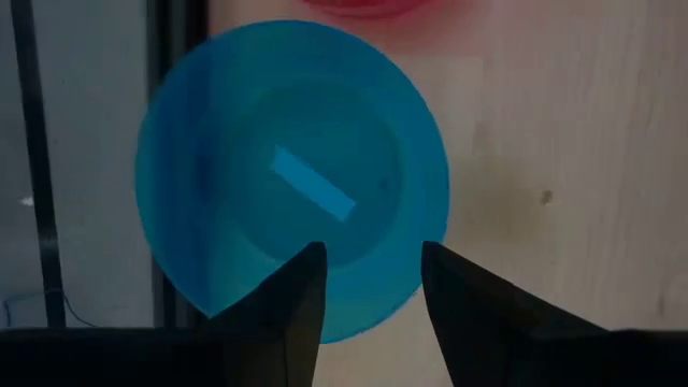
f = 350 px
A string stretched from the small blue bowl near (x=291, y=177) to pixel (x=482, y=28) would measure 10 centimeters.
Pixel (x=574, y=173) has a depth from the camera of 14 centimeters.
Seen from the camera, pixel (x=189, y=194) lies at a depth of 14 centimeters.
Of pixel (x=512, y=208) and pixel (x=485, y=360), the lower depth value goes to pixel (x=485, y=360).
A string stretched from pixel (x=512, y=208) to pixel (x=189, y=194) would measure 13 centimeters.
Out of pixel (x=233, y=82) and the small blue bowl near (x=291, y=177), closest to the camera is pixel (x=233, y=82).
